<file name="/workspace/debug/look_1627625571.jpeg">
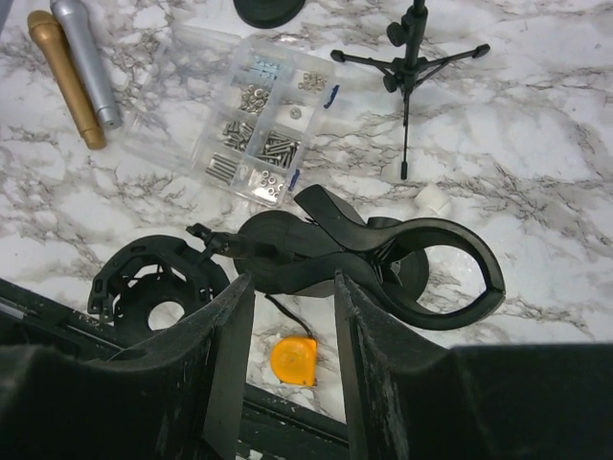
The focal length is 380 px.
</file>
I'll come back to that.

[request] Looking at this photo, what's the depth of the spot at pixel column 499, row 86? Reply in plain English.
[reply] About 18.6 inches from the camera.
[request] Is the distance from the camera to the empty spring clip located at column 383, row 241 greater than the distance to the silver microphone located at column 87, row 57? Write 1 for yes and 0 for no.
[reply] 0
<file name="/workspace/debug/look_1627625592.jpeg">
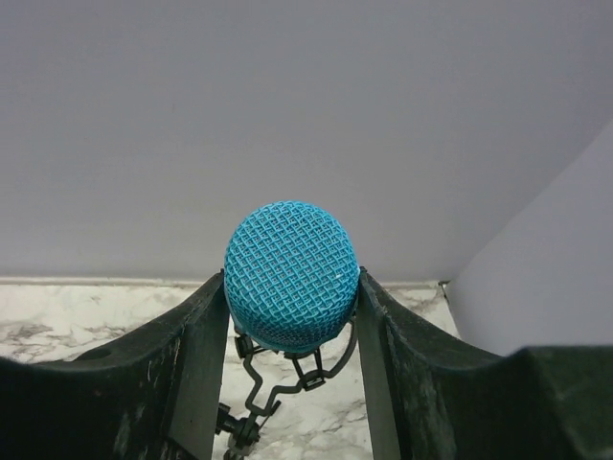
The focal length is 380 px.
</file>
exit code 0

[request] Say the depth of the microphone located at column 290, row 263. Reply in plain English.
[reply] About 5.1 inches from the camera.
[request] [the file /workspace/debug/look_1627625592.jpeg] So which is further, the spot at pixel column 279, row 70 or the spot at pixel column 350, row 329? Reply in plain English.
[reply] It's the spot at pixel column 279, row 70.
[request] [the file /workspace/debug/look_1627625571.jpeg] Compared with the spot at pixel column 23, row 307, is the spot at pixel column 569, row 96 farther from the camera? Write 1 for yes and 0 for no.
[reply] 0
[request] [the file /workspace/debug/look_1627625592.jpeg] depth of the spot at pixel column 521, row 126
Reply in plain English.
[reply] 18.3 inches from the camera.
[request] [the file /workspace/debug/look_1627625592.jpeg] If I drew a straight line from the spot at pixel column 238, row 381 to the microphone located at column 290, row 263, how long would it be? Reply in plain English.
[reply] Straight line: 1.6 inches.
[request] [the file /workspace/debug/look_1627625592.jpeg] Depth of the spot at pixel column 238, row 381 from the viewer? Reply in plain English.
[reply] It's about 4.4 inches away.
